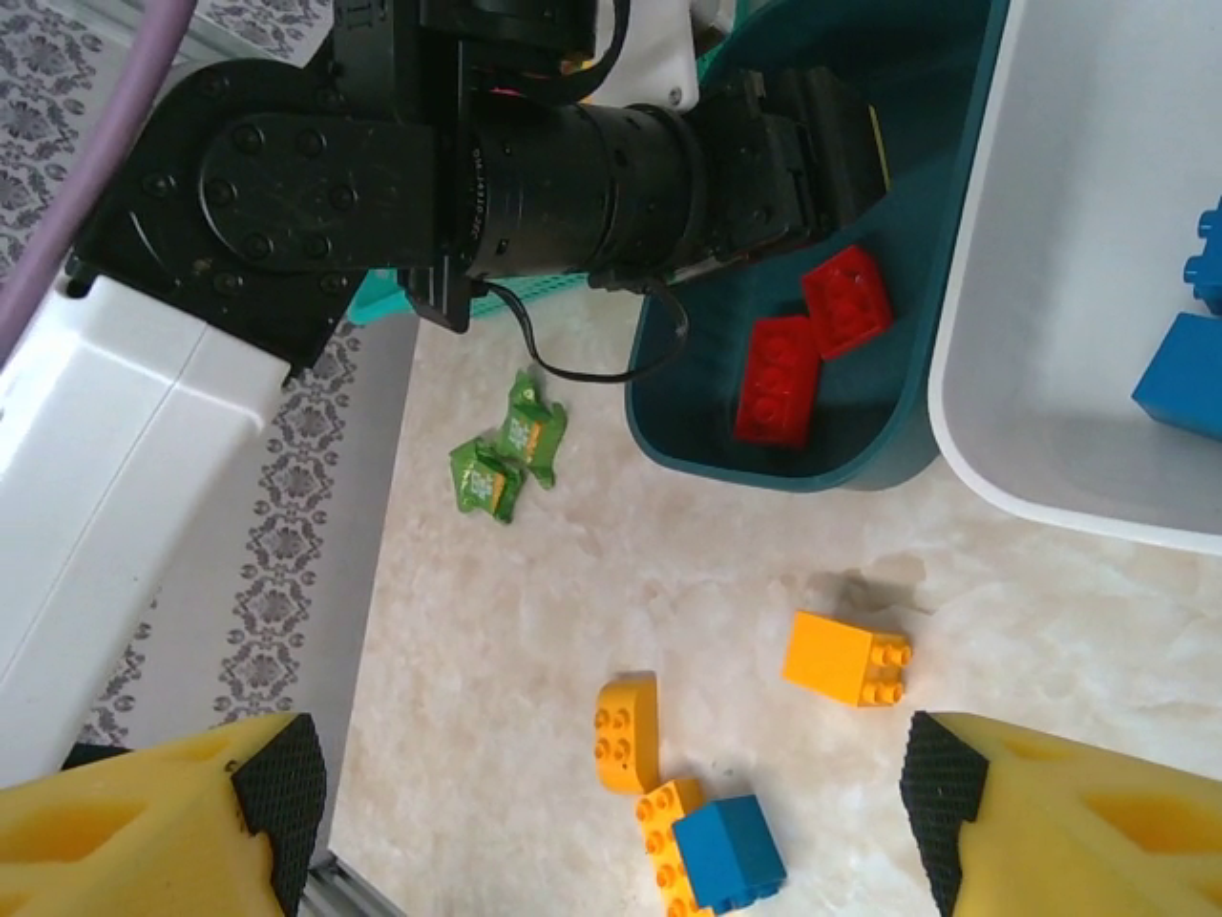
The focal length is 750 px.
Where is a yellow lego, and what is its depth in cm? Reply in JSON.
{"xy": [850, 663], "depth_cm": 31.1}
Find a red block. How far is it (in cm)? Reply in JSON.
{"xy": [846, 295], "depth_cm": 35.9}
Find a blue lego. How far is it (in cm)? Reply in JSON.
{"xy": [732, 860], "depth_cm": 33.3}
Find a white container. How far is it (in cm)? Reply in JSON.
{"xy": [1096, 172], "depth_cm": 30.4}
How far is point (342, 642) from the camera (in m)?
0.745
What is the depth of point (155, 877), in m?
0.061
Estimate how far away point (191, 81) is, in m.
0.159
